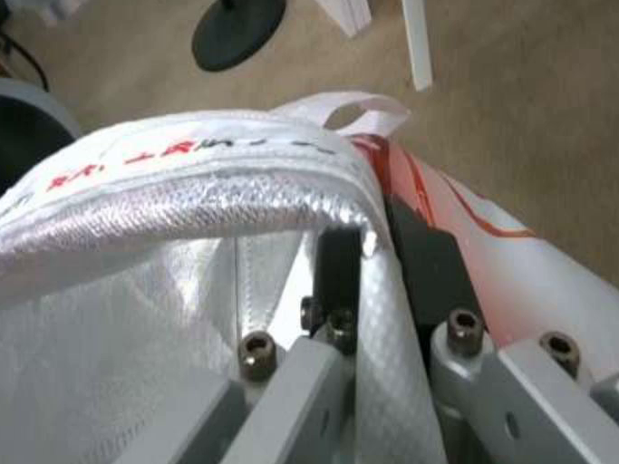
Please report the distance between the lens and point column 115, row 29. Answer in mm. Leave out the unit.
2103
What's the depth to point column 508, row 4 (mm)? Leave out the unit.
1213
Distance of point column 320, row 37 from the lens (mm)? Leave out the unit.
1491
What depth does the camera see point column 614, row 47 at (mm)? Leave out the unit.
1002
